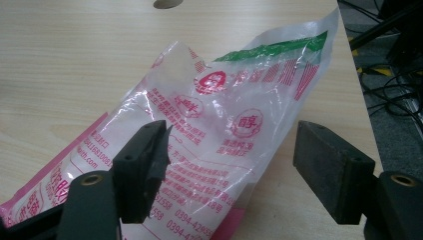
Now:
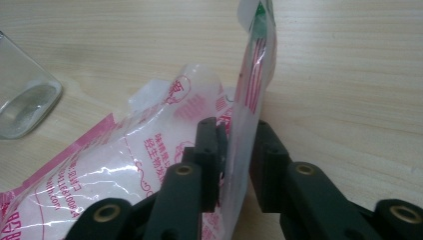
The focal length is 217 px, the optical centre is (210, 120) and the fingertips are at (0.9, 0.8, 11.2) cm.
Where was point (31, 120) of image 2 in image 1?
out of view
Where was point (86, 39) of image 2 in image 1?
[8, 74]
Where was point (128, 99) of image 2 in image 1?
[49, 137]
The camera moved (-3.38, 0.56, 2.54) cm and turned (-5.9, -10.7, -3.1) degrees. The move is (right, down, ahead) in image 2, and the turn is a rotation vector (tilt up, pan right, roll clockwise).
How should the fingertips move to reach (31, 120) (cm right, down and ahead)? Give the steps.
Match in image 1: out of view, so can't triangulate
Depth by eye ≈ 19.8 cm
Right of the camera ≈ -16.5 cm
Down from the camera ≈ 0.0 cm
From the fingertips = (right, down, depth) − fingertips = (-16.5, 0.0, 19.8) − (0.9, 0.8, 11.2) = (-17.4, -0.8, 8.6) cm
Between the fingers? no
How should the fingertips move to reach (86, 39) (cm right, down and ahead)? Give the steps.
Match in image 1: (8, 74)
Lens distortion: small
Without the rotation = (8, 74) rotated by (5.9, 10.7, 3.1) degrees = (72, 49)
Parallax in x = 72 − 86 = -14 px
Pixels from centre = 72 − 210 = -138 px
Depth = (focal length × move right − pixels from centre × move ahead) / parallax = (217 × (-3.38) − (-138) × 2.54) / (-14) = (-733.46 − (-350.52)) / (-14) = -382.94 / (-14) = 27.4 cm
Right of the camera ≈ -15.9 cm
Down from the camera ≈ -10.3 cm
From the fingertips = (right, down, depth) − fingertips = (-15.9, -10.3, 27.4) − (0.9, 0.8, 11.2) = (-16.8, -11.1, 16.2) cm
Between the fingers? no
